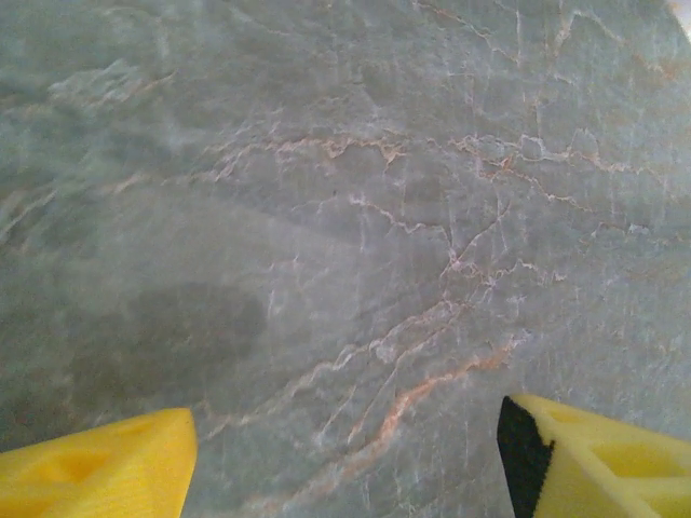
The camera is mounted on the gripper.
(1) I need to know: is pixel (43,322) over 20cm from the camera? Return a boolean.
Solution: false
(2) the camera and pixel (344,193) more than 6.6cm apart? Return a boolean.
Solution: true
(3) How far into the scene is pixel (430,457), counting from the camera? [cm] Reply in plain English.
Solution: It's roughly 17.2cm from the lens.
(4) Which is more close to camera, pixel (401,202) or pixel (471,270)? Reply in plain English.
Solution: Pixel (401,202), I think.
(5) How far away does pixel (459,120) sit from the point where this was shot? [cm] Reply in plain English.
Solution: The camera is 16.6cm from pixel (459,120).
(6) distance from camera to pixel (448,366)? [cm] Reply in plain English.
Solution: Roughly 17.4cm from the viewpoint.
